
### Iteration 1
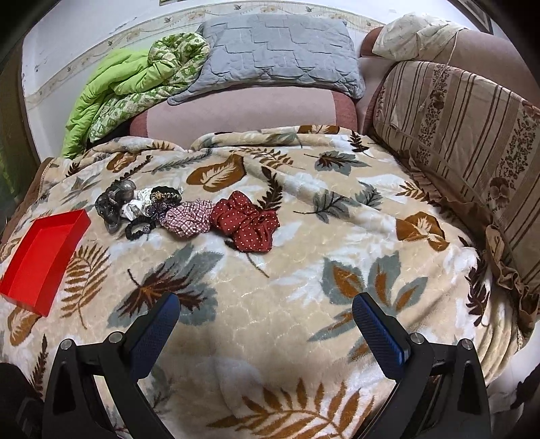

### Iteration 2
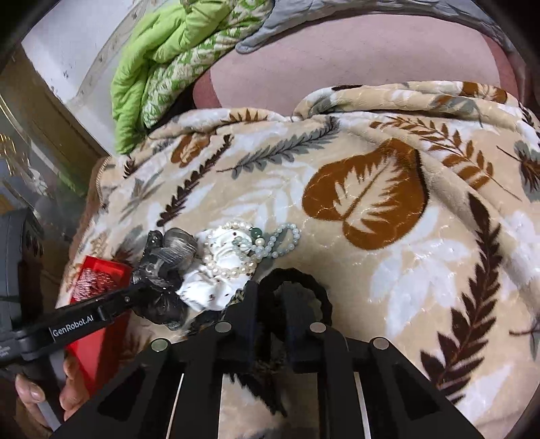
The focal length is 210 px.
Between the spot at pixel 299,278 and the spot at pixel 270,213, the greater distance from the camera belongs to the spot at pixel 270,213.
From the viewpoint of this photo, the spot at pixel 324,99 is 29cm away.
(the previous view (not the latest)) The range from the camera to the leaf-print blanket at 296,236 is 29cm.
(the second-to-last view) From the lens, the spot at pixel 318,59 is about 49cm away.
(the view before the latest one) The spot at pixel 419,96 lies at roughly 35cm from the camera.
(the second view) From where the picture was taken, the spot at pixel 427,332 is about 10cm away.
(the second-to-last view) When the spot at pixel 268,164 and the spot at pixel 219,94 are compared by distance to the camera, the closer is the spot at pixel 268,164.
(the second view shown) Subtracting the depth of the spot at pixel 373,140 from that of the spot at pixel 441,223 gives -7cm.
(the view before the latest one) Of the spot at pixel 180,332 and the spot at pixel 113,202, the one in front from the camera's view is the spot at pixel 180,332.
